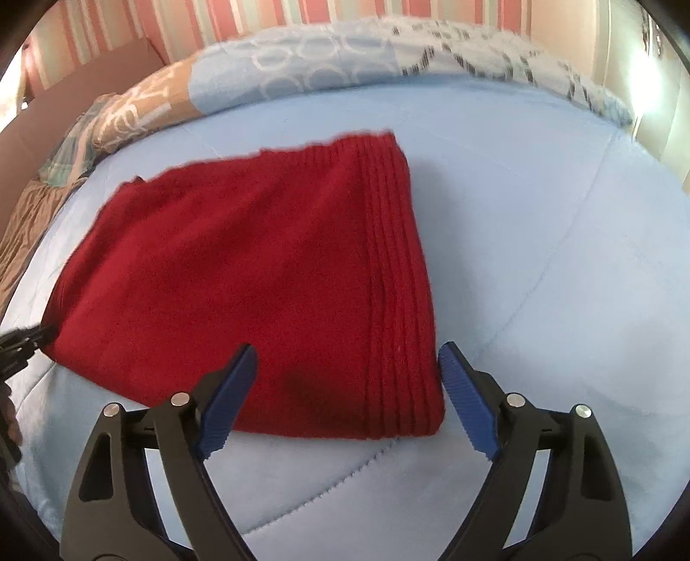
Give me the range from the camera to the spot at (193, 145). Answer in a sentence.
In camera coordinates, the spot at (193, 145) has a depth of 411 mm.
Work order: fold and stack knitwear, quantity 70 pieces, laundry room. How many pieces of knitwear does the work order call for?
The work order calls for 70 pieces of knitwear.
What's the z-distance of the folded red knit garment at (259, 267) from the camera? Answer in a sentence.
Seen from the camera, the folded red knit garment at (259, 267) lies at a depth of 166 mm.
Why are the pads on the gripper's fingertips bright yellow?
The pads on the gripper's fingertips are blue, not yellow.
Please tell me the depth of the spot at (158, 202) as seen from the camera. Answer in a sentence.
From where the picture was taken, the spot at (158, 202) is about 228 mm away.
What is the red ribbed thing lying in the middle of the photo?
A folded knit garment
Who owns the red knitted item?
Can't tell from the photo
